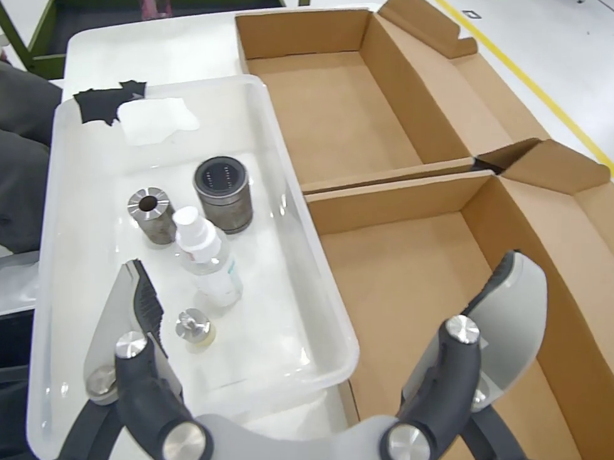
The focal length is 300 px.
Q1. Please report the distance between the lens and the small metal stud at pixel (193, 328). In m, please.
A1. Approximately 0.239 metres

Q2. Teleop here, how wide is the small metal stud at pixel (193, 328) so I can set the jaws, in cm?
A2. Approximately 2.8 centimetres

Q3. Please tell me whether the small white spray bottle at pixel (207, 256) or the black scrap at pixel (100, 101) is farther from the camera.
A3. The black scrap

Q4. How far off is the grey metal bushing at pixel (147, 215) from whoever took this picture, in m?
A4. Approximately 0.278 metres

